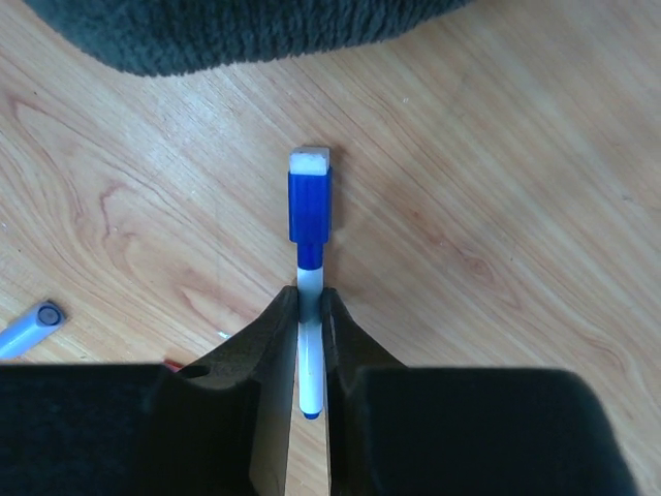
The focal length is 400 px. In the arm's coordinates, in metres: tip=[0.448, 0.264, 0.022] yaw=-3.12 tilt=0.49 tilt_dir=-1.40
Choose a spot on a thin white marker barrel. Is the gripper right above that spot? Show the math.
Thin white marker barrel: at (305, 275)
Where the gripper would land: (310, 298)
Error right in the image ≈ -0.001 m
Error up in the image ≈ 0.013 m
Image right, in the arm's axes = (cos(yaw), sin(yaw)) = (cos(-3.12), sin(-3.12)) = (-1.000, -0.022)
Image up, in the arm's axes = (-sin(yaw), cos(yaw)) = (0.022, -1.000)
Move = error right × image right + error up × image up = -0.001 × (-1.000, -0.022) + 0.013 × (0.022, -1.000) = (0.001, -0.013) m
Goal = tip + move = (0.448, 0.264) + (0.001, -0.013) = (0.449, 0.251) m
Distance to move = √(0.001² + (-0.013)²) = 0.013 m
Lined up (within 0.02 m)? 0.013 < 0.02, so yes
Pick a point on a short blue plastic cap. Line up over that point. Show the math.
Short blue plastic cap: at (311, 207)
Where the gripper would land: (310, 298)
Error right in the image ≈ 0.003 m
Error up in the image ≈ 0.038 m
Image right, in the arm's axes = (cos(yaw), sin(yaw)) = (cos(-3.12), sin(-3.12)) = (-1.000, -0.022)
Image up, in the arm's axes = (-sin(yaw), cos(yaw)) = (0.022, -1.000)
Move = error right × image right + error up × image up = 0.003 × (-1.000, -0.022) + 0.038 × (0.022, -1.000) = (-0.002, -0.038) m
Goal = tip + move = (0.448, 0.264) + (-0.002, -0.038) = (0.446, 0.226) m
Distance to move = √((-0.002)² + (-0.038)²) = 0.038 m
Lined up before moving (within 0.02 m)? 0.038 ≥ 0.02, so no
